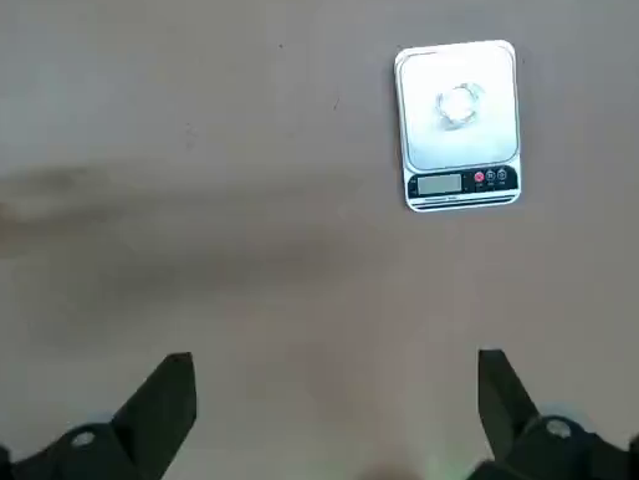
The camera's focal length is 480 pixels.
Question: Width of the white scale located at (455, 88) greater than 30 centimeters?
Answer: nope

Question: At what distance from the camera does the white scale located at (455, 88) appear? Reply in plain English.
Answer: From where the picture was taken, the white scale located at (455, 88) is about 57.8 centimeters away.

